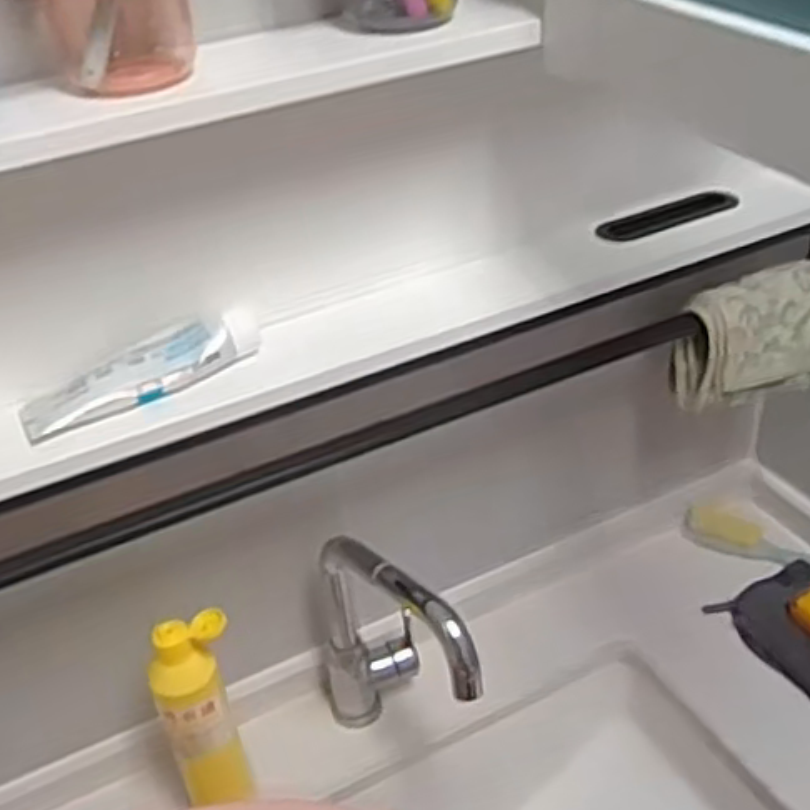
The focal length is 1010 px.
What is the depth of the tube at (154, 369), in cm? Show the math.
Opposite edges: (23, 429), (257, 322)
Physical size ≈ 17.3 cm
Apparent size = √((257 - 23)² + (429 - 322)²) = 257 px
Depth = focal length · physical size / apparent size = 1010 · 17.3 / 257 = 68.0 cm
